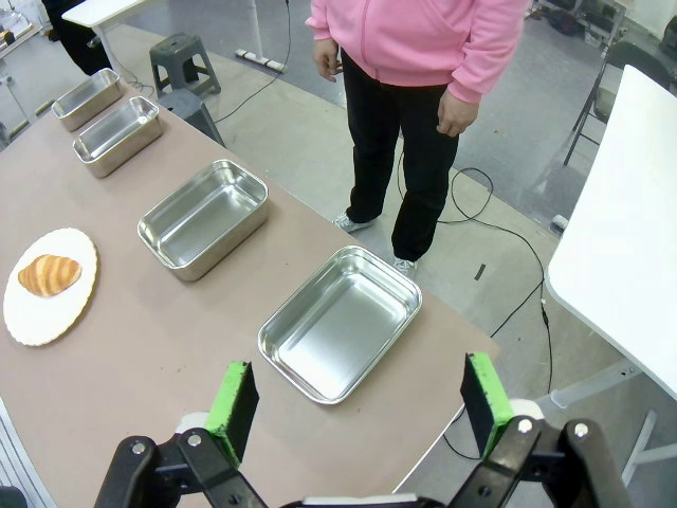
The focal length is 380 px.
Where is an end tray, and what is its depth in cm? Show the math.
Pixel: (341, 323)
Endpoints: (289, 379), (391, 266)
Span in the image = √((391 - 289)² + (379 - 266)²) = 152 px
Real span ≈ 18.8 cm
Distance from the camera = focal length × real span / span in the image = 380 × 18.8 / 152 = 47.0 cm
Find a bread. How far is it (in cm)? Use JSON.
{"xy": [49, 273], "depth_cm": 48.7}
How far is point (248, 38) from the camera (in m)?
2.597
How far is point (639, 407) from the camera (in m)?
1.160
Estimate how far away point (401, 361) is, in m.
0.461
